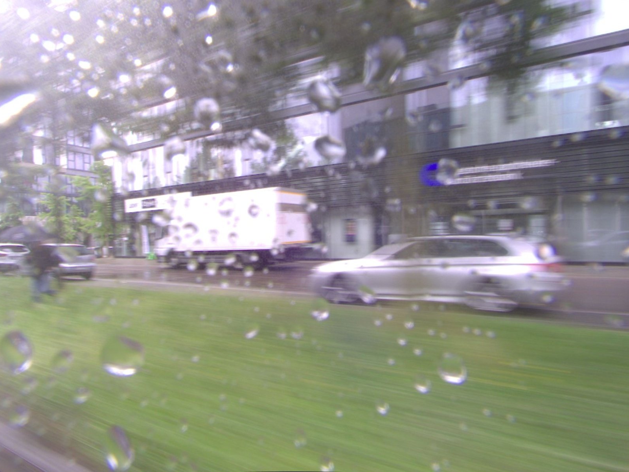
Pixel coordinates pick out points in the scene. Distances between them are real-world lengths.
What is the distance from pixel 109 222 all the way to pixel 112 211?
104 cm

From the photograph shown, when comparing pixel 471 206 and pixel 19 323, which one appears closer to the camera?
pixel 19 323

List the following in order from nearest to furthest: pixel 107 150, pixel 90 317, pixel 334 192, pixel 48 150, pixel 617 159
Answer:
pixel 90 317
pixel 107 150
pixel 48 150
pixel 617 159
pixel 334 192

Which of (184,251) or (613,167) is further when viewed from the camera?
(184,251)

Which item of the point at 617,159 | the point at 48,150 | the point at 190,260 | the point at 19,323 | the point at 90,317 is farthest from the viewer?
the point at 190,260

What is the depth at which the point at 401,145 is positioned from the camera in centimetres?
566

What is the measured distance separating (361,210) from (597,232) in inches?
387

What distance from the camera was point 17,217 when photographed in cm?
3993

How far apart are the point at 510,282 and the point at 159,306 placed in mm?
6401

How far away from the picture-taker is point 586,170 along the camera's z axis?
15.8 metres

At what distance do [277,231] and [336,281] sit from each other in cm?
822

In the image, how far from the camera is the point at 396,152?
18.7 ft

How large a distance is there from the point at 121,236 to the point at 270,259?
19272mm

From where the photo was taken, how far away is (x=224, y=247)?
1762cm

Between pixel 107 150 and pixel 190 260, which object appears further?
pixel 190 260

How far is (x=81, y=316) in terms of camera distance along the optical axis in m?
6.73

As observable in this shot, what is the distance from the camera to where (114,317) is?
6378 mm

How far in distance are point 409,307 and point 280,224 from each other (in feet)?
36.6

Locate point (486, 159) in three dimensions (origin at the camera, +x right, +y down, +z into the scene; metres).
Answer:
(7.28, -3.09, 16.95)

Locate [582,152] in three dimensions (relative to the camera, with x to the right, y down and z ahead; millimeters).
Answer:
(10542, -3171, 15960)

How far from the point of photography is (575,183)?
1589cm

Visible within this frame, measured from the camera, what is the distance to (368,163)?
1995cm

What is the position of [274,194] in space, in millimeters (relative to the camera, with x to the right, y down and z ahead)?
(-1663, -1668, 16105)
